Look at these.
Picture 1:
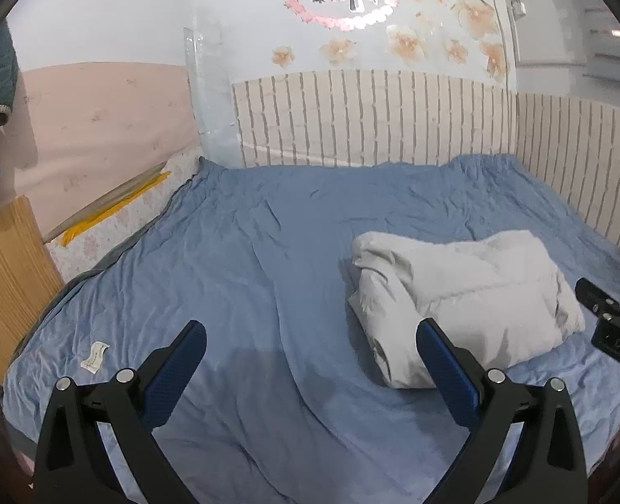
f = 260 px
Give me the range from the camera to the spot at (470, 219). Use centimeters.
84.2
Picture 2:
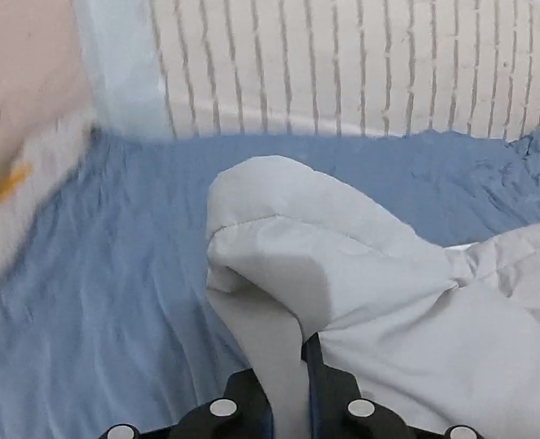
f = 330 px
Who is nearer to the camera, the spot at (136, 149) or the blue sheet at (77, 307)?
blue sheet at (77, 307)
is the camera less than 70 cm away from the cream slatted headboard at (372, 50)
no
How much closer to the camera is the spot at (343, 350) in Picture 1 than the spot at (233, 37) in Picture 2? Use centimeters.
55.4
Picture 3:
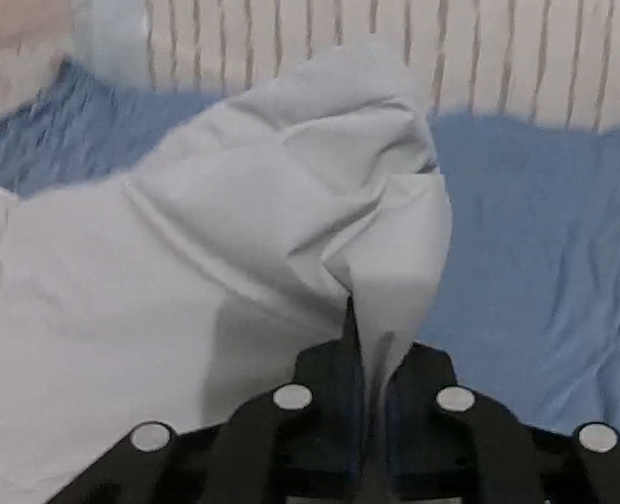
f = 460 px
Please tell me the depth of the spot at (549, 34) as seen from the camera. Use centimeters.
90.9
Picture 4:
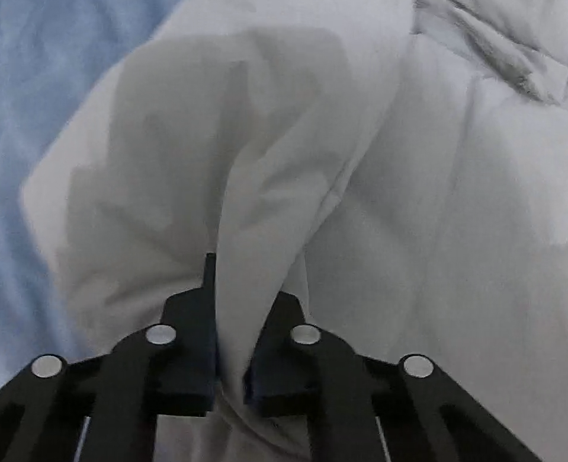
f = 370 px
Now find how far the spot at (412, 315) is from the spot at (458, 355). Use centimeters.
2.5
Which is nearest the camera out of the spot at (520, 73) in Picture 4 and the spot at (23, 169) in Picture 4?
spot at (520, 73) in Picture 4
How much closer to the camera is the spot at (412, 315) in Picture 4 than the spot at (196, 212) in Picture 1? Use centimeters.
88.3
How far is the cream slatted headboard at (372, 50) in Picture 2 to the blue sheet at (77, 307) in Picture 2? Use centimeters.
109.5
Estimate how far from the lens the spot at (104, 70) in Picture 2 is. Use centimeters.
101.0
